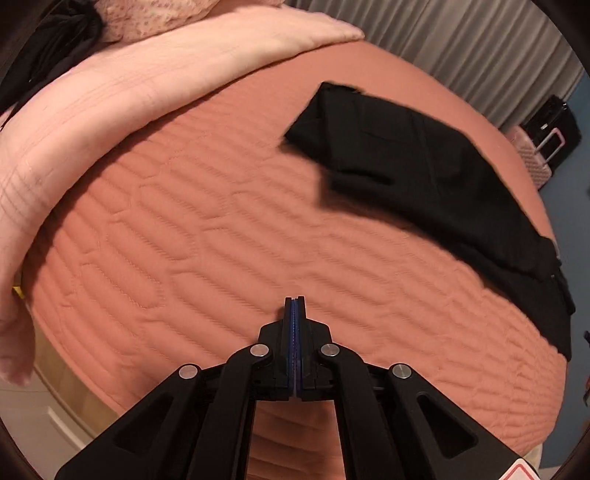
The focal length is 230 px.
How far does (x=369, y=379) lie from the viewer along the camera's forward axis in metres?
0.05

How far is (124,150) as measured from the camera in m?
0.12

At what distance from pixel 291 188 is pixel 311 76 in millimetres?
209

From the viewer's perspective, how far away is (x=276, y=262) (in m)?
0.11

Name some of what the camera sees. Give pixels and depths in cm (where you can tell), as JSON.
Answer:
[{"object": "pale pink blanket", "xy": [111, 100]}, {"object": "quilted salmon bedspread", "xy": [184, 229], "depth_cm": 10.8}]

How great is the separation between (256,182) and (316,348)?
0.325 ft

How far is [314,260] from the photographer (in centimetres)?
12.0

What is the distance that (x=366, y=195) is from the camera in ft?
0.46

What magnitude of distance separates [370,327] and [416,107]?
381mm

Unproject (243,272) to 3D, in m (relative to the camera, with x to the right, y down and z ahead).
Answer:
(-0.026, 0.012, 0.107)

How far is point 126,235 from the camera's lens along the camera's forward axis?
0.315ft

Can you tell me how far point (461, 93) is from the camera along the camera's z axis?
3.374 feet

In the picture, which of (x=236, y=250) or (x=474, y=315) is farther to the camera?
(x=474, y=315)

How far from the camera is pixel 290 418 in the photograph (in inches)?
3.32

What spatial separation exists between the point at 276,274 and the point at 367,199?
0.08 meters

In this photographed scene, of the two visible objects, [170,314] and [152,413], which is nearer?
[152,413]

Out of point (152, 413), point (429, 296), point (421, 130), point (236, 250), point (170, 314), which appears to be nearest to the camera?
point (152, 413)

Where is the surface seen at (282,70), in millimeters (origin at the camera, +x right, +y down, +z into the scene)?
(-20, -222, 224)
